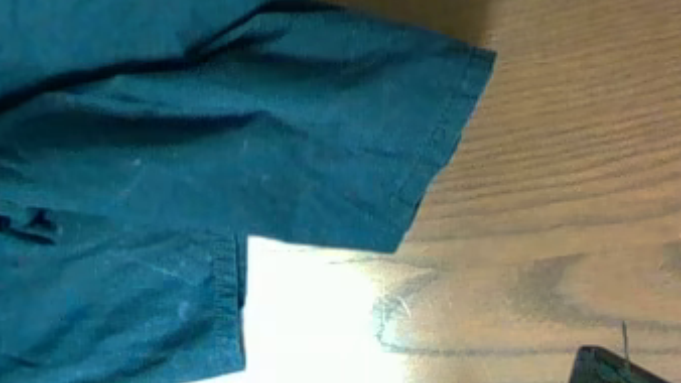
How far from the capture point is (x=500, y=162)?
37.5 centimetres

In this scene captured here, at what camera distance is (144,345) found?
0.378 meters

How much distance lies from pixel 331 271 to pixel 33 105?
18.8 centimetres

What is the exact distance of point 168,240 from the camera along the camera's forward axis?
0.372m

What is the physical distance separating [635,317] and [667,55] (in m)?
0.144

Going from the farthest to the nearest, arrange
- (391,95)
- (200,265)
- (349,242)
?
1. (200,265)
2. (349,242)
3. (391,95)

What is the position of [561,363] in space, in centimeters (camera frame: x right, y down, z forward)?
(12.2, 9.7, 39.8)

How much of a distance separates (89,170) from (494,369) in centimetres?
25.4

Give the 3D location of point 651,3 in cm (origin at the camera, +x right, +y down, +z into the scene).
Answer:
(16.0, -9.9, 36.4)

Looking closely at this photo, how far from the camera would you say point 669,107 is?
1.228 ft

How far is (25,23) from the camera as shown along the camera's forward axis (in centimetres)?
31.4

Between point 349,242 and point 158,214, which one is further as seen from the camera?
point 349,242

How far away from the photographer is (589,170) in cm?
37.8

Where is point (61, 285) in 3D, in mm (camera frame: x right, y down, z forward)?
(-165, 56, 370)

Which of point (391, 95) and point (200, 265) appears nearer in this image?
point (391, 95)

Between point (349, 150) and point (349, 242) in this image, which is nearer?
point (349, 150)

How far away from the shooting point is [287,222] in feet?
1.114

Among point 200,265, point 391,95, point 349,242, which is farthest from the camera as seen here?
point 200,265

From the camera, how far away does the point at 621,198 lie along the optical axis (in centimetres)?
38.2

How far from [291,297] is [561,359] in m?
0.156

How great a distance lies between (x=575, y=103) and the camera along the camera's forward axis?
1.219 feet

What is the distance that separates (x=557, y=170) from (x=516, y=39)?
7.5cm

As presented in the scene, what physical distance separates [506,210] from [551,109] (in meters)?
0.059
